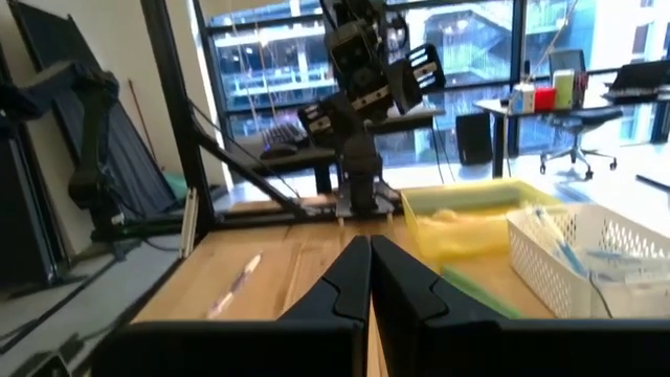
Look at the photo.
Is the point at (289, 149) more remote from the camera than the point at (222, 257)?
Yes
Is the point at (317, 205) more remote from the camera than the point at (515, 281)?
Yes
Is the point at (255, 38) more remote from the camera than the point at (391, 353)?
Yes
